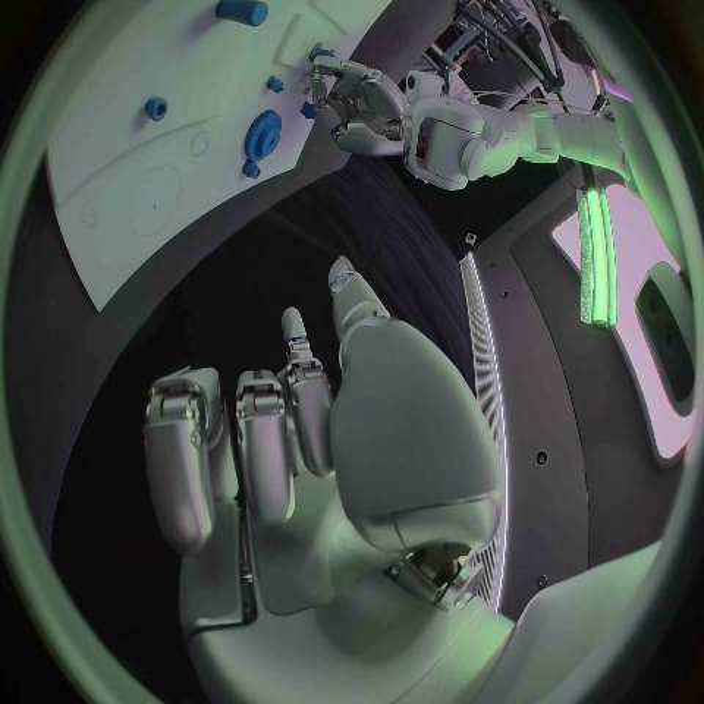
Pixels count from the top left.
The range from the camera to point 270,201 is 15 inches.
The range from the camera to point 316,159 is 17 inches.
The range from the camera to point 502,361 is 57 inches.
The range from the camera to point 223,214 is 10 inches.
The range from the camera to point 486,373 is 59 inches.
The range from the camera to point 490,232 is 89 inches.
